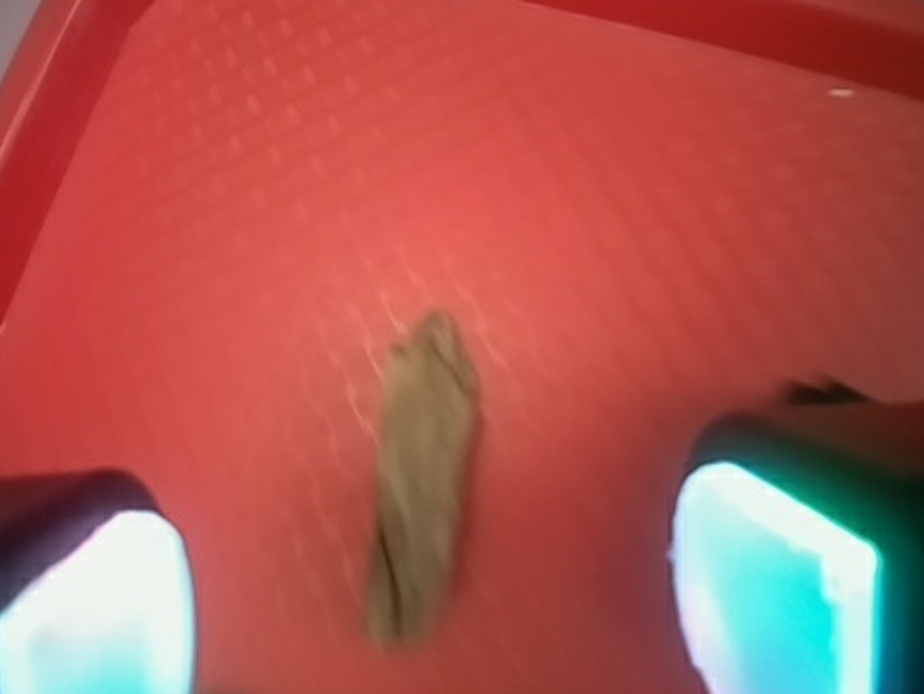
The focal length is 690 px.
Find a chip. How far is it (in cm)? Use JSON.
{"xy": [427, 473], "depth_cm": 13.6}
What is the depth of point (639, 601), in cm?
13.9
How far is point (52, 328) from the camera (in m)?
0.17
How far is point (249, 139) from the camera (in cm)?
17.4
